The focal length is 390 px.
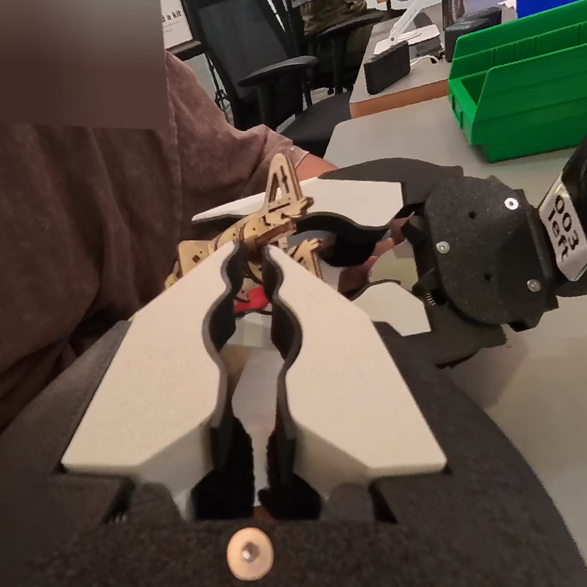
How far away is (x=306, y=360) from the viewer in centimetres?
8.5

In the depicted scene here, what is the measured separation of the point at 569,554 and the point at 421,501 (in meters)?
0.02

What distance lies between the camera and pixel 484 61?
558 mm

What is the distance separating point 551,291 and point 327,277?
18.0 centimetres

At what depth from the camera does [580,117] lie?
416 millimetres

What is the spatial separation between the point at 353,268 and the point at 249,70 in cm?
132.3

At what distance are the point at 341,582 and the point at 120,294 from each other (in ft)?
1.11

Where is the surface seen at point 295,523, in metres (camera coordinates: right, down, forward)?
(0.000, 0.031, 0.054)

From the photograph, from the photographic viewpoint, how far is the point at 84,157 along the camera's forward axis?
0.28 meters

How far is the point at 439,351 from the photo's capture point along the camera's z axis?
174 mm

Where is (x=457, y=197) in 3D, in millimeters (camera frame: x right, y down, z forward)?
(75, -46, 191)

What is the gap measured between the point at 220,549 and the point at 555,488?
0.20 metres

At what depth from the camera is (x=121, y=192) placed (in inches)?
12.57

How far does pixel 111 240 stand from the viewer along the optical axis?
307 millimetres

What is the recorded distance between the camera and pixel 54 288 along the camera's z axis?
0.921ft

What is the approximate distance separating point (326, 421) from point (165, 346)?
0.129 ft

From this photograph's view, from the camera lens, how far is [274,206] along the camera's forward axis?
0.15m

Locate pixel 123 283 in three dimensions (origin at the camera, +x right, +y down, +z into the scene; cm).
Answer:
(-15.7, -1.0, 33.7)
